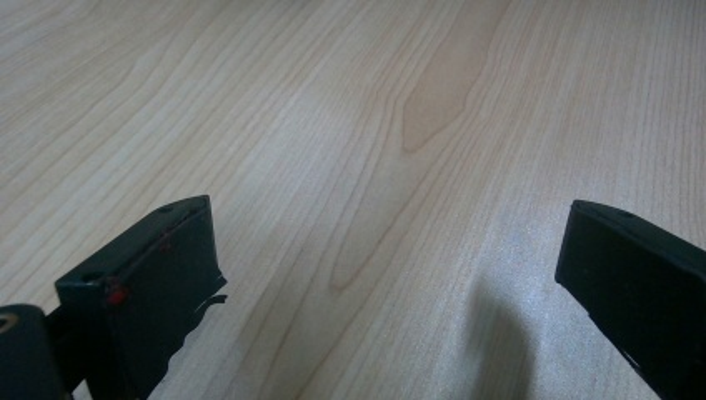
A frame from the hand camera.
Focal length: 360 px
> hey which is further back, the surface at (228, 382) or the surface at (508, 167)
the surface at (508, 167)
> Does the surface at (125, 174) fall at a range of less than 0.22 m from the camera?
yes
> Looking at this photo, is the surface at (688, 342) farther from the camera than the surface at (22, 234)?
no
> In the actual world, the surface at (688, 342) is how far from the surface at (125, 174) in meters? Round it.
0.16 m
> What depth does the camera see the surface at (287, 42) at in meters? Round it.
0.17 m
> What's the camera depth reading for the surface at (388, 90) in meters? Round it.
0.15 m
